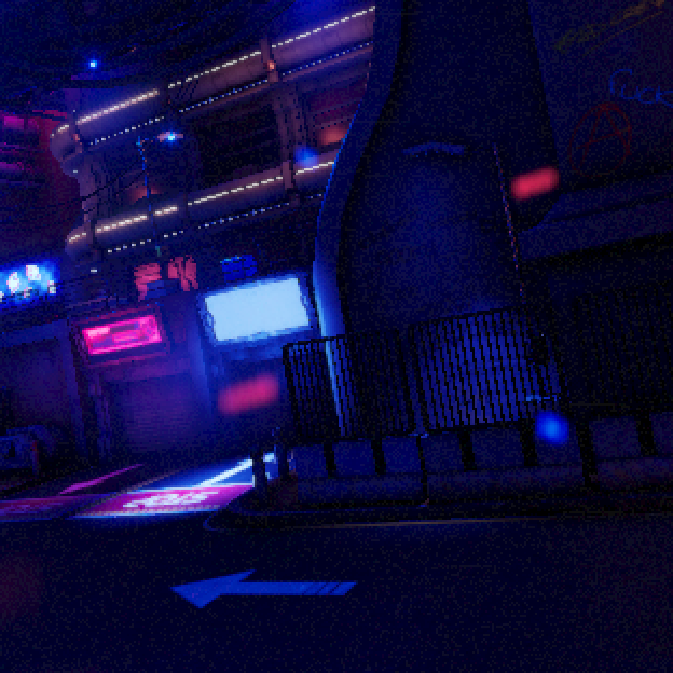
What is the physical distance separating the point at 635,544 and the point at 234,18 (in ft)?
82.4

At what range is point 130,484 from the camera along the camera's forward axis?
1924cm

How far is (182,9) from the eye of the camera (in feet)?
49.2

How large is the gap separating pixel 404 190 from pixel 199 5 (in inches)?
227

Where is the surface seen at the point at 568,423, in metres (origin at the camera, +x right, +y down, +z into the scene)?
(3.44, 1.24, 9.96)

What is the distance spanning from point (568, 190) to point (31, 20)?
1281cm

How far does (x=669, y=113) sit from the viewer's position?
984cm

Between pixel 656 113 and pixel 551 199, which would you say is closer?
pixel 656 113

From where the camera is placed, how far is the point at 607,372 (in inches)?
410

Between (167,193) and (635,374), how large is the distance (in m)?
23.3

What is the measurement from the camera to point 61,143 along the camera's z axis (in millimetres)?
30906

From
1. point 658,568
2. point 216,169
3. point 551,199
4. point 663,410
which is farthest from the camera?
point 216,169

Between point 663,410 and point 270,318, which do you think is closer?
point 663,410

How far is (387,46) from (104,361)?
13641mm

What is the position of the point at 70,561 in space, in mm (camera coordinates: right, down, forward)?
(-4490, 3789, 12921)

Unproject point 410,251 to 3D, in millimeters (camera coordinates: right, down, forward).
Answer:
(1751, -2001, 15509)

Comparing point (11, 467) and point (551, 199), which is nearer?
point (551, 199)

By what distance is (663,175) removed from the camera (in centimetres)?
992

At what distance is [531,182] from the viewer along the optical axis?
45.7 ft

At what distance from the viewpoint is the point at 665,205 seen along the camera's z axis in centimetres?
942

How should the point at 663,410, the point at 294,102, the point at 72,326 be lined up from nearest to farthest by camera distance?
1. the point at 663,410
2. the point at 72,326
3. the point at 294,102

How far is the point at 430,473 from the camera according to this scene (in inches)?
441

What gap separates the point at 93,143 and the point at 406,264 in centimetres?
1980
